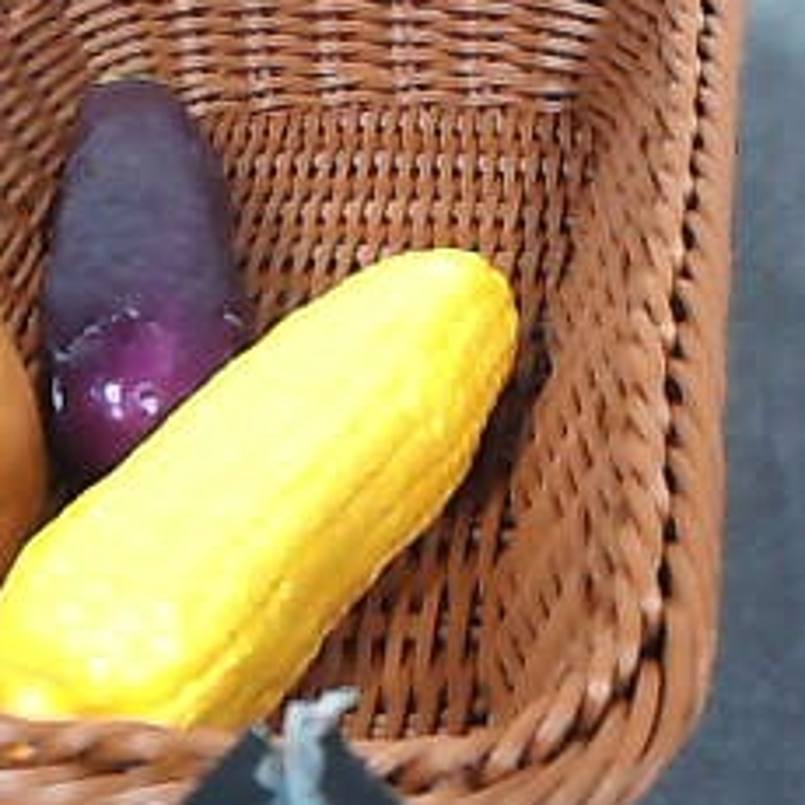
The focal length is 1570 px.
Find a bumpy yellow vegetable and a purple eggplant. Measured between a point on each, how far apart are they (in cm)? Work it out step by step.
Bumpy yellow vegetable: pixel (183, 593), depth ~ 22.5 cm
Purple eggplant: pixel (145, 285), depth ~ 28.7 cm
Difference across the image ~ 5.2 cm
Depth difference = 28.7 - 22.5 = 6.2 cm
Total distance = sqrt(difference across the image**2 + depth difference**2) = sqrt(5.2**2 + 6.2**2) = 8.1 cm
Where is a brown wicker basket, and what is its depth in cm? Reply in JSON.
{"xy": [463, 50], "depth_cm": 39.9}
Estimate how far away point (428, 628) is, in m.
0.272
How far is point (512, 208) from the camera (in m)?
0.373
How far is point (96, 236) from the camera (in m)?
0.306
